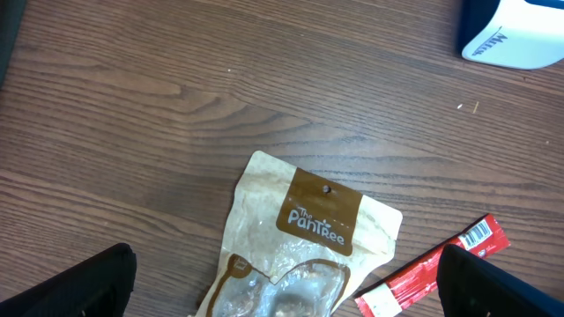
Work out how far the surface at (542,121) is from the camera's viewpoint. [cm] 29.3 cm
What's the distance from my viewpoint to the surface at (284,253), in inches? 9.7 in
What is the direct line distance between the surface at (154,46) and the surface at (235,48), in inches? 3.2 in
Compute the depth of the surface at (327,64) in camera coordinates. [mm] 291 mm
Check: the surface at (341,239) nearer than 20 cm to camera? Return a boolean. False
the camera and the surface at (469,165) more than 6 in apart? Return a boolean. True
